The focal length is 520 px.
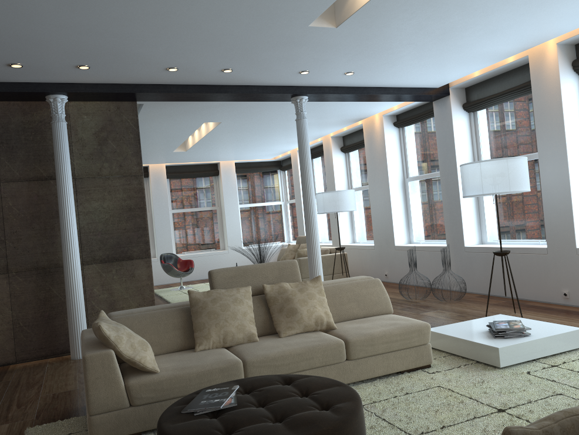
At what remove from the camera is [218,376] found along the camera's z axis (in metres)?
3.45

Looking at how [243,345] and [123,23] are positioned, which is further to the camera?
[123,23]

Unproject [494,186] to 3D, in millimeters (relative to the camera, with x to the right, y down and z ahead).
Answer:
(2137, -327, 5425)

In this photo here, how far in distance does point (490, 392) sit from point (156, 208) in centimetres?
1070

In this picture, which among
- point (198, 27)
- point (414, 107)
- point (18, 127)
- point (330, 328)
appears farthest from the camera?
point (414, 107)

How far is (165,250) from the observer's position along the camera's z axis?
1305 cm

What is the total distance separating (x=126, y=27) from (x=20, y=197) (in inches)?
103

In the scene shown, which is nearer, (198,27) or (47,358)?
(198,27)

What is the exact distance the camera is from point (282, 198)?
14685 millimetres

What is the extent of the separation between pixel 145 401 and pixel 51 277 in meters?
3.20

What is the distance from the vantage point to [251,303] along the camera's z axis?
4.12 m

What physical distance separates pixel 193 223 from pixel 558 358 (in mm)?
10700

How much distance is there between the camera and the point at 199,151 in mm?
11435

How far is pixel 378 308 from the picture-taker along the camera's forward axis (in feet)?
14.9

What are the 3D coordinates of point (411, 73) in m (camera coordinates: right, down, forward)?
(1.55, -1.82, 6.61)

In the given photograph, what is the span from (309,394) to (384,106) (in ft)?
21.2

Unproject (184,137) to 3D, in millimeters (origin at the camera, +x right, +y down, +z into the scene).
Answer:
(-1936, -1470, 9620)

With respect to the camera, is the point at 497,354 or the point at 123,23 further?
the point at 123,23

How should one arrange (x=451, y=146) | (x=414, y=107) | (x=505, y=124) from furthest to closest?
1. (x=414, y=107)
2. (x=451, y=146)
3. (x=505, y=124)

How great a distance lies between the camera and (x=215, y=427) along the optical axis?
2425 millimetres

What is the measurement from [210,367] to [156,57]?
3.14 meters

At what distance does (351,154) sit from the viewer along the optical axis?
11130 mm

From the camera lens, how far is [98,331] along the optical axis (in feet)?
10.6
